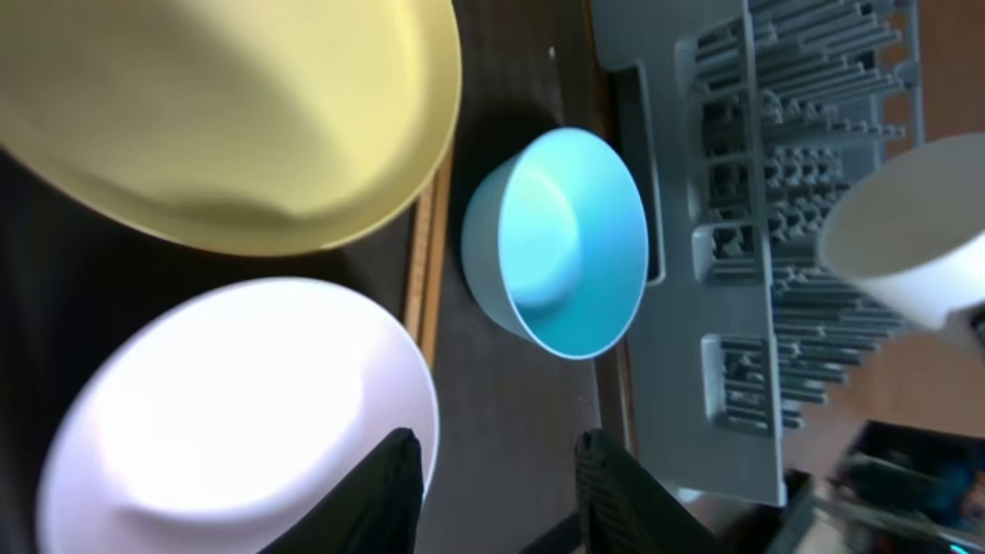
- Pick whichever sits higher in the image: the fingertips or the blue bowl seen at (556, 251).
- The blue bowl seen at (556, 251)
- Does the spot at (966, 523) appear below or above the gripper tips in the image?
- Below
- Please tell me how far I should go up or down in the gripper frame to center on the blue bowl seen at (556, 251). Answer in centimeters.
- Down by 5.2 centimeters
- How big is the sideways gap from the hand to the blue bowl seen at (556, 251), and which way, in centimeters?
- Right by 3.8 centimeters
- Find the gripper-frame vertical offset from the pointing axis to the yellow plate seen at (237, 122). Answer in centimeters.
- Up by 4.1 centimeters
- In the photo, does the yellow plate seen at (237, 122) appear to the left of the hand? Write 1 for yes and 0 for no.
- 1
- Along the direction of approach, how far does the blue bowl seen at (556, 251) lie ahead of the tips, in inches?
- Roughly 8.7 inches
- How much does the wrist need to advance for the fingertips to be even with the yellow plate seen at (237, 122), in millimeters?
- Roughly 135 millimeters
